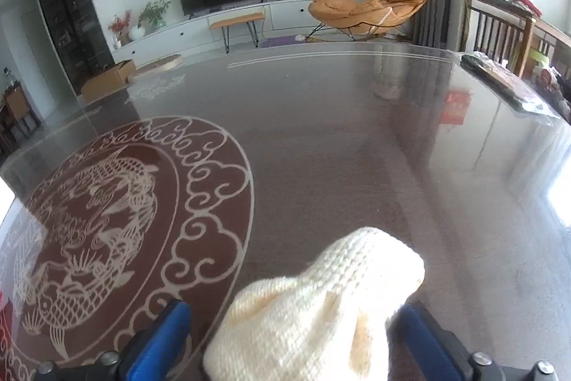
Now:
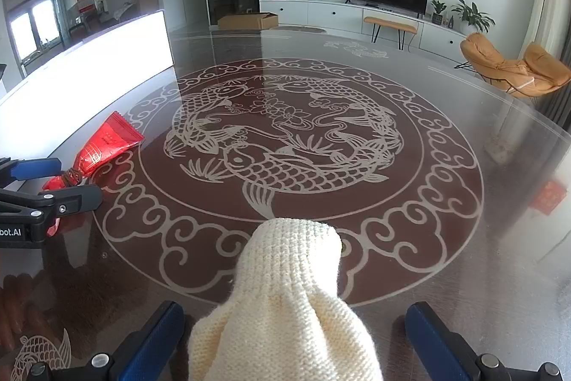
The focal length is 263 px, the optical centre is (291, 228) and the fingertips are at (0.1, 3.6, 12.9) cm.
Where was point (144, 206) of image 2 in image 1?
[16, 366]
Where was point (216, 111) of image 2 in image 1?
[33, 251]
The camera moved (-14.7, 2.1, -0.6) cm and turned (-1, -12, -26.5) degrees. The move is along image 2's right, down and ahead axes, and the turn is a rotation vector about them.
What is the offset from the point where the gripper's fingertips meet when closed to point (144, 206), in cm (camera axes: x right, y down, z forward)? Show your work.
In image 1: (16, 366)
Lens distortion: too large to triangulate
Estimated depth ≈ 16.9 cm
Right of the camera ≈ -10.6 cm
Down from the camera ≈ -1.6 cm
Offset = (right, down, depth) - fingertips = (-10.6, -1.6, 16.9) - (0.1, 3.6, 12.9) = (-10.7, -5.2, 4.0) cm
Is that point where the fingertips would close? no
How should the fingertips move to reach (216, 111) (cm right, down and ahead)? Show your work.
In image 1: (33, 251)
Lens distortion: too large to triangulate
Estimated depth ≈ 24.4 cm
Right of the camera ≈ -7.7 cm
Down from the camera ≈ -12.0 cm
Offset = (right, down, depth) - fingertips = (-7.7, -12.0, 24.4) - (0.1, 3.6, 12.9) = (-7.8, -15.6, 11.5) cm
Is that point where the fingertips would close? no
